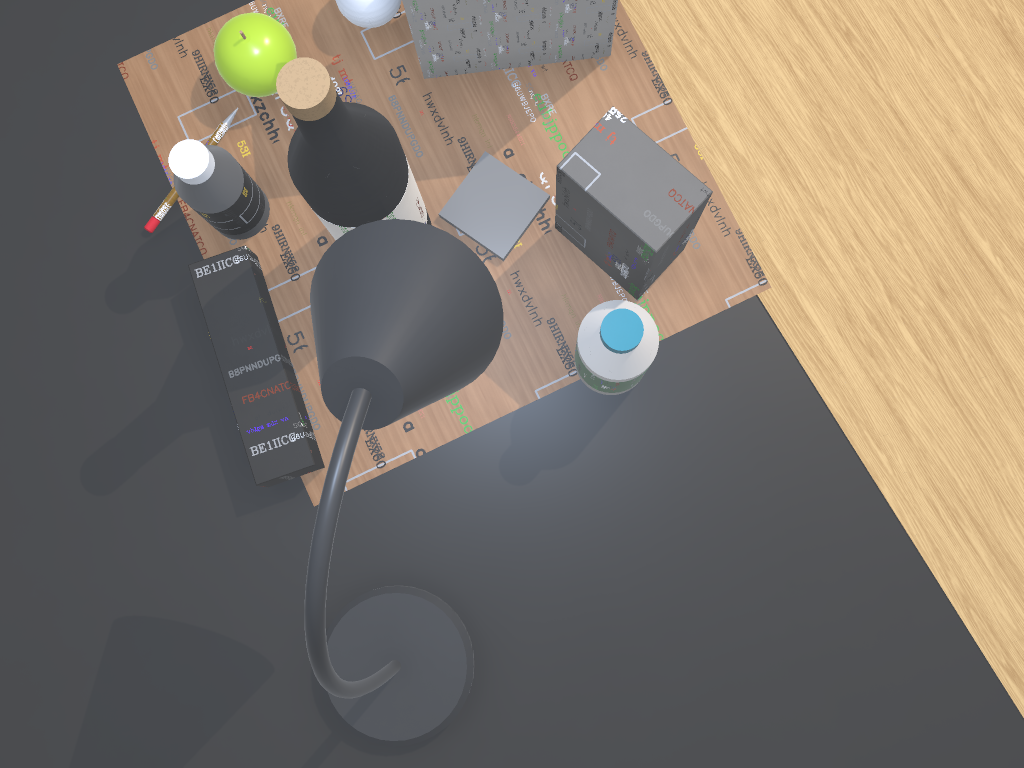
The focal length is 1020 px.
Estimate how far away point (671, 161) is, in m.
0.70
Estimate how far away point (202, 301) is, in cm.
82.1
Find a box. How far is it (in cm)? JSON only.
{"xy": [256, 367], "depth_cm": 81.3}
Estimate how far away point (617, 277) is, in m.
0.83
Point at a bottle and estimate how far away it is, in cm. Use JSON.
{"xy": [344, 154], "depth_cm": 62.9}
